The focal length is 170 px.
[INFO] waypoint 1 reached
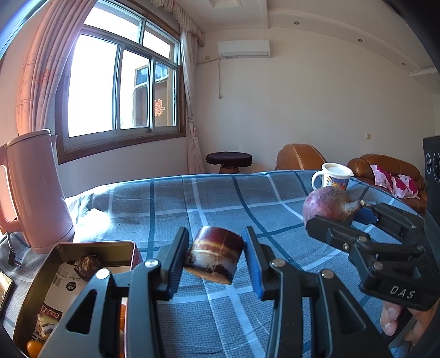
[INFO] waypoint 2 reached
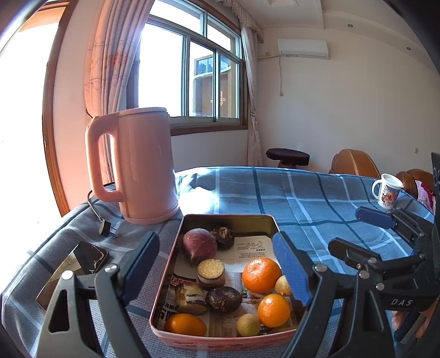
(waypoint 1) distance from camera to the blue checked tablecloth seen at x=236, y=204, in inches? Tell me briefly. Its depth is about 15.1 in.
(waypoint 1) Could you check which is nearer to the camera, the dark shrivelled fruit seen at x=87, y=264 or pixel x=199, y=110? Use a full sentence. The nearer one is the dark shrivelled fruit seen at x=87, y=264.
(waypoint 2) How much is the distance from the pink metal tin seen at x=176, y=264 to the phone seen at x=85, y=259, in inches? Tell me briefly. 6.1 in
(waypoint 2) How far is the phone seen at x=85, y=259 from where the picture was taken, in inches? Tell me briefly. I'd estimate 7.6 in.
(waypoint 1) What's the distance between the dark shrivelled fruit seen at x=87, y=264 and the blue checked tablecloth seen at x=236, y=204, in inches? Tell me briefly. Somewhere around 12.6 in.
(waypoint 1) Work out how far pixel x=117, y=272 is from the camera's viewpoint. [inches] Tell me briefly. Its depth is about 7.3 in.
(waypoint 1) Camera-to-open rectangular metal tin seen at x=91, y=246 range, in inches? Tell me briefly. Estimated at 7.0 in.
